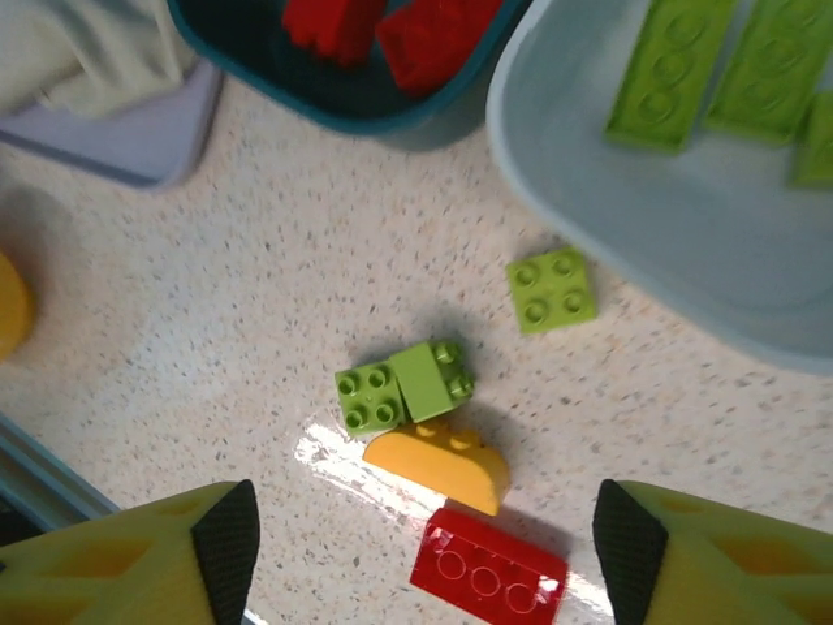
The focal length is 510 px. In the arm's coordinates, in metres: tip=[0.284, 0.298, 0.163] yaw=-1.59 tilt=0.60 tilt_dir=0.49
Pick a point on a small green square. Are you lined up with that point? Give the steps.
Small green square: pixel (435, 383)
Spot straight below the gripper: (529, 409)
Offset right in the picture ≈ -0.035 m
Offset up in the picture ≈ 0.013 m
Picture right, in the arm's axes = (cos(yaw), sin(yaw)) = (cos(-1.59), sin(-1.59)) = (-0.019, -1.000)
Picture up, in the arm's axes = (-sin(yaw), cos(yaw)) = (1.000, -0.019)
Move = offset right × picture right + offset up × picture up = -0.035 × (-0.019, -1.000) + 0.013 × (1.000, -0.019) = (0.014, 0.035) m
Target = tip + move = (0.284, 0.298) + (0.014, 0.035) = (0.298, 0.333) m
Length of the move = √(0.014² + 0.035²) = 0.038 m
Lined up (within 0.02 m)? 0.038 ≥ 0.02, so no
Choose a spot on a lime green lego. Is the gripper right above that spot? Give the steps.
Lime green lego: pixel (683, 31)
Spot straight below the gripper: (529, 409)
Offset right in the picture ≈ 0.068 m
Offset up in the picture ≈ 0.154 m
Picture right, in the arm's axes = (cos(yaw), sin(yaw)) = (cos(-1.59), sin(-1.59)) = (-0.019, -1.000)
Picture up, in the arm's axes = (-sin(yaw), cos(yaw)) = (1.000, -0.019)
Move = offset right × picture right + offset up × picture up = 0.068 × (-0.019, -1.000) + 0.154 × (1.000, -0.019) = (0.153, -0.071) m
Target = tip + move = (0.284, 0.298) + (0.153, -0.071) = (0.437, 0.227) m
Length of the move = √(0.153² + (-0.071)²) = 0.169 m
Lined up (within 0.02 m)? 0.169 ≥ 0.02, so no
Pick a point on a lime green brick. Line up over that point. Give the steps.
Lime green brick: pixel (776, 65)
Spot straight below the gripper: (529, 409)
Offset right in the picture ≈ 0.097 m
Offset up in the picture ≈ 0.133 m
Picture right, in the arm's axes = (cos(yaw), sin(yaw)) = (cos(-1.59), sin(-1.59)) = (-0.019, -1.000)
Picture up, in the arm's axes = (-sin(yaw), cos(yaw)) = (1.000, -0.019)
Move = offset right × picture right + offset up × picture up = 0.097 × (-0.019, -1.000) + 0.133 × (1.000, -0.019) = (0.131, -0.100) m
Target = tip + move = (0.284, 0.298) + (0.131, -0.100) = (0.415, 0.198) m
Length of the move = √(0.131² + (-0.100)²) = 0.165 m
Lined up before moving (within 0.02 m)? 0.165 ≥ 0.02, so no
